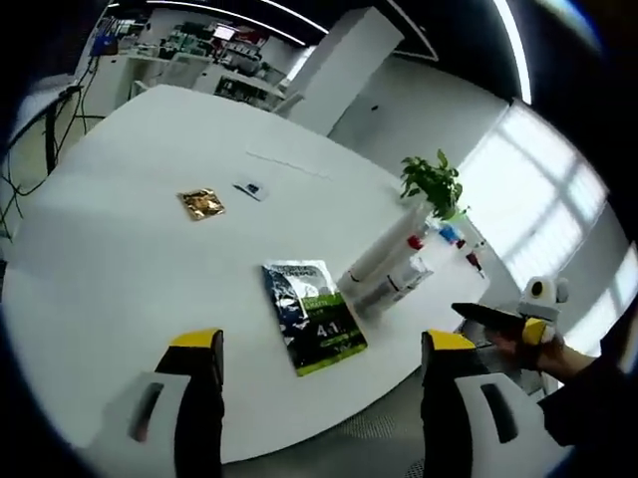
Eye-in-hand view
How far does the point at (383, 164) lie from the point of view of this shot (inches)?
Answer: Close to 112.8 inches.
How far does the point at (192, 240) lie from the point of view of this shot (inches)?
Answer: Close to 9.3 inches.
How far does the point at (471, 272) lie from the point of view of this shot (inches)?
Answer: Close to 40.3 inches.
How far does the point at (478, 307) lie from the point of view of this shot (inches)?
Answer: Close to 9.3 inches.
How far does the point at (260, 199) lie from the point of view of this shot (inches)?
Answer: Close to 14.9 inches.
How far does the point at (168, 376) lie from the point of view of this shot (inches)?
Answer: Close to 4.7 inches.
